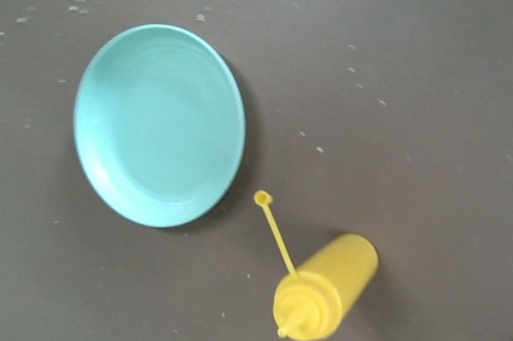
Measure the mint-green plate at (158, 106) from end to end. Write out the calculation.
Physical size ≈ 19.7 cm
Endpoints: (159, 24), (159, 225)
Size in pixels = 225 − 24 = 201 px
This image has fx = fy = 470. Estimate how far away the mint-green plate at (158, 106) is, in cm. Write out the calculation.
Distance = focal length × physical size / size in pixels = 470 × 19.7 / 201 = 46.1 cm
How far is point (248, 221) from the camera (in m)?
0.47
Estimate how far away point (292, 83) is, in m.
0.44
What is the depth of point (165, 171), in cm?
48.5
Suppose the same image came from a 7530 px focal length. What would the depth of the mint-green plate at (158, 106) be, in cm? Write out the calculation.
Distance = focal length × physical size / size in pixels = 7530 × 19.7 / 201 = 738.0 cm
